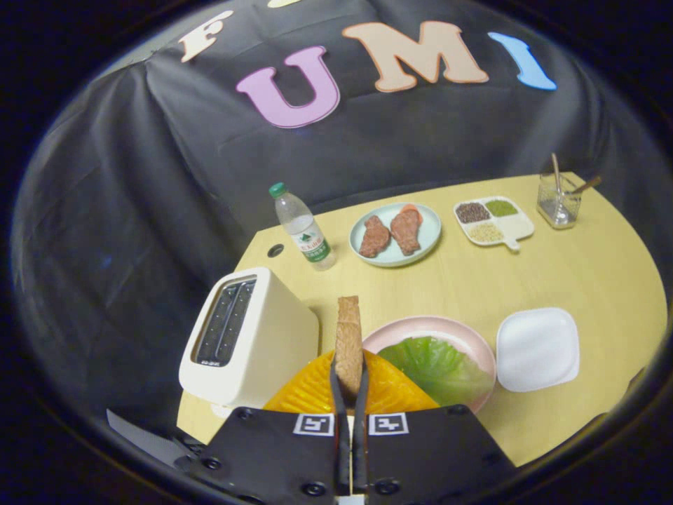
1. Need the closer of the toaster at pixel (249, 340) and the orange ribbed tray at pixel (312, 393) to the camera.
the orange ribbed tray
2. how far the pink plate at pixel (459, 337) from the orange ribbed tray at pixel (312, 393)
~26.7 cm
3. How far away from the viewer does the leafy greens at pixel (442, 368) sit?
~24.2 cm
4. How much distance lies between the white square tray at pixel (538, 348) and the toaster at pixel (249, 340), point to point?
~37.8 cm
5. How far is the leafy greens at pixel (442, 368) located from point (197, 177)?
~96.4 cm
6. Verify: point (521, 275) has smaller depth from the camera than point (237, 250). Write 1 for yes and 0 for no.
1
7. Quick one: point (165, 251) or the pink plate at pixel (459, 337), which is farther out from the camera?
point (165, 251)
